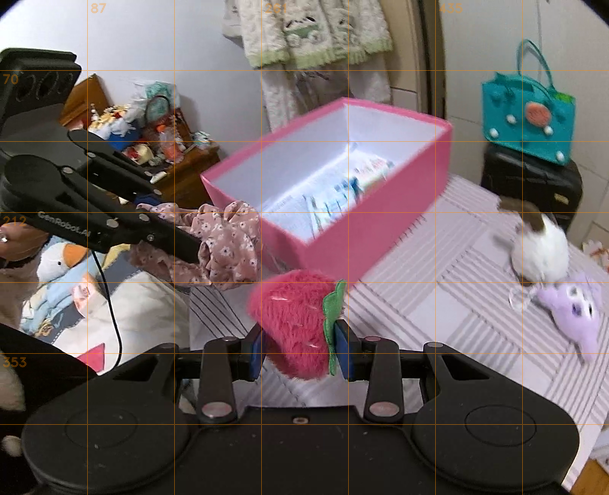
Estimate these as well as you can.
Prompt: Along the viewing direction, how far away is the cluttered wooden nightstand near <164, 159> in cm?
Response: around 104.6 cm

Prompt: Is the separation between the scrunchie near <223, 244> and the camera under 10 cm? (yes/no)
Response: no

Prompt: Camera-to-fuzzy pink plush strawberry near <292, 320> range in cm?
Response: around 13.1 cm

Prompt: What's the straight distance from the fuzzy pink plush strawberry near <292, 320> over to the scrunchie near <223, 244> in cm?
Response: around 7.4 cm

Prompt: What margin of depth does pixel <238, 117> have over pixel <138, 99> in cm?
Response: around 46.8 cm

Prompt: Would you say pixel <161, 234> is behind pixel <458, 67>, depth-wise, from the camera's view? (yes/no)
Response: no

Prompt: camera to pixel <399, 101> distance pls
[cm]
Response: around 109.0 cm

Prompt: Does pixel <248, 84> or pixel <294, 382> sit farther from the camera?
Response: pixel <248, 84>

